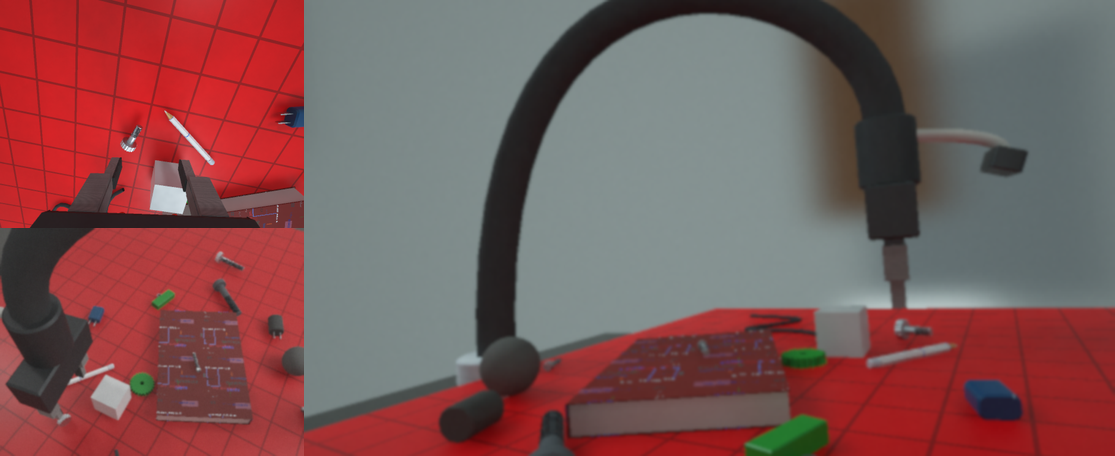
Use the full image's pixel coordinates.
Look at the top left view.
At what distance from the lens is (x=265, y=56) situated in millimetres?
162

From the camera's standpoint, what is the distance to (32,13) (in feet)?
0.509

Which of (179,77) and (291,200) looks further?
(291,200)

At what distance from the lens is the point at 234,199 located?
0.236 metres

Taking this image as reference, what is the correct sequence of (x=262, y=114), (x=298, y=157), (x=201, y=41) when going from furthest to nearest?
(x=298, y=157) → (x=262, y=114) → (x=201, y=41)

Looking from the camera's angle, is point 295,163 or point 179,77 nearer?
point 179,77

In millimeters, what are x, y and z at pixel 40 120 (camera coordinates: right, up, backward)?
(-171, -10, -202)

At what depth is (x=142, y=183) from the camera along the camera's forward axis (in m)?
0.237

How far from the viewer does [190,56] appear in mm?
165

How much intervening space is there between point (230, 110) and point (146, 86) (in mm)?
123

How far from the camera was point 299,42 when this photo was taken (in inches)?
6.15

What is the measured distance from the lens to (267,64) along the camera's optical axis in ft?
0.542

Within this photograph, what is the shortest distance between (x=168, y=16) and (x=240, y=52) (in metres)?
0.097

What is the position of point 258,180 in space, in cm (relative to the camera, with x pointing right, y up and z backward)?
(18.5, -11.4, -22.7)

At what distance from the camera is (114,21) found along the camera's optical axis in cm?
15.5

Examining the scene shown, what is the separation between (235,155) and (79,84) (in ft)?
0.855

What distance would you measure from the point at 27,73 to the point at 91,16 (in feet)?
0.384
